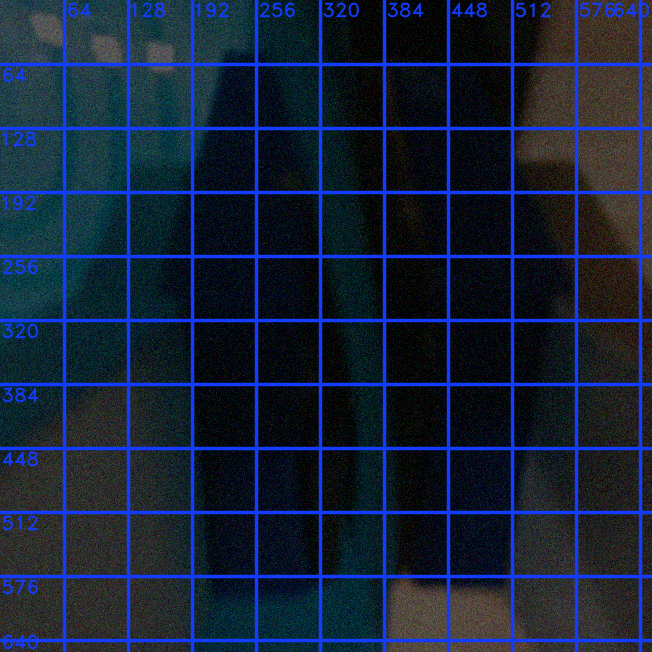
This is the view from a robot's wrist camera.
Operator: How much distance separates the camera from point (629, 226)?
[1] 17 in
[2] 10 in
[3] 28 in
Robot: 1
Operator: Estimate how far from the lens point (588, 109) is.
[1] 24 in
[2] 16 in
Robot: 2
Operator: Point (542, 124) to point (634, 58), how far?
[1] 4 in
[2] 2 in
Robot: 2
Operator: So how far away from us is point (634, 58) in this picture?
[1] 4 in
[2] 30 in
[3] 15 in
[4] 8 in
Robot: 3
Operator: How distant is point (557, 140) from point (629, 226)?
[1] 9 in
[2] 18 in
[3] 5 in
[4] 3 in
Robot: 4
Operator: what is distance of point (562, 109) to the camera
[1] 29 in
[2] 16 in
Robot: 2
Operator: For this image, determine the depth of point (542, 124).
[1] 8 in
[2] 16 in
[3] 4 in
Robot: 2
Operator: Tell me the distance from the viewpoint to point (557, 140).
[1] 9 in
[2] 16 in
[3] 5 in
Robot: 2
